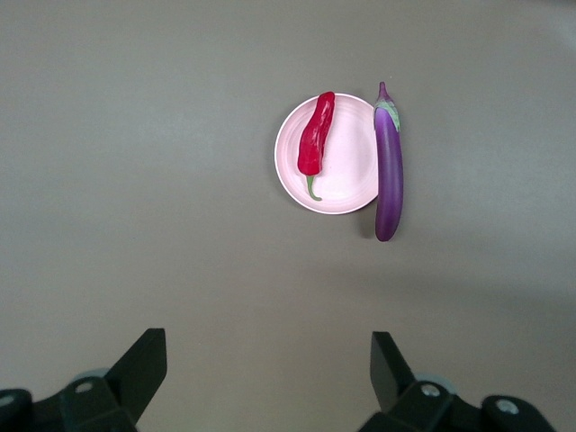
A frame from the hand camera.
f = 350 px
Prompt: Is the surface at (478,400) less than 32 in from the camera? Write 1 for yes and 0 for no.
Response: 1

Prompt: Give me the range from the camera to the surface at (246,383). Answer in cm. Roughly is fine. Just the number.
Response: 66

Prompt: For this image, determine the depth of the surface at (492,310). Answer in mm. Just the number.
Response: 621

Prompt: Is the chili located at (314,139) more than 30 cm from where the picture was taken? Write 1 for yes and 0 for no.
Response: 1

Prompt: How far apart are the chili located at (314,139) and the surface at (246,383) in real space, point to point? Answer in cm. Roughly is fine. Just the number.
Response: 47

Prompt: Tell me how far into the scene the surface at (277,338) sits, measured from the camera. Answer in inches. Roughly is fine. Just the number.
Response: 26

